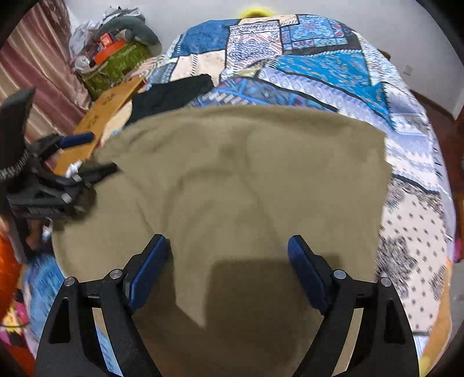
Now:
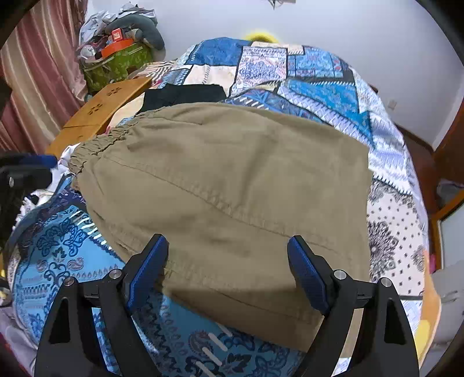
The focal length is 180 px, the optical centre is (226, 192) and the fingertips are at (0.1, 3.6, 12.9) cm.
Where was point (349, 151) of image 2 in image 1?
[358, 142]
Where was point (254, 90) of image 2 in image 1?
[229, 79]
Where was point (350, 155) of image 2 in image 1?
[360, 147]
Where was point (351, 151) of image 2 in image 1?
[361, 142]
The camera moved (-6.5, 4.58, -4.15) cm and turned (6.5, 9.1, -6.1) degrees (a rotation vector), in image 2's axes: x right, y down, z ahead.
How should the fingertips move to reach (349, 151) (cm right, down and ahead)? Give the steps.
Match in image 1: (358, 142)
Lens distortion: too large to triangulate
Estimated depth: about 23.8 cm
Right of the camera: about 19.9 cm
Down from the camera: about -6.8 cm
From the fingertips = (right, down, depth) - fingertips = (19.9, -6.8, 23.8) - (0.1, 3.6, 12.9) = (19.8, -10.4, 10.9) cm
Is that point where the fingertips would close? no
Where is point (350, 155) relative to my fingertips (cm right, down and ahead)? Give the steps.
Match in image 1: (360, 147)
Lens distortion: too large to triangulate
Estimated depth: about 23.6 cm
Right of the camera: about 19.9 cm
Down from the camera: about -6.1 cm
From the fingertips = (right, down, depth) - fingertips = (19.9, -6.1, 23.6) - (0.1, 3.6, 12.9) = (19.8, -9.7, 10.7) cm
Is that point where the fingertips would close? no
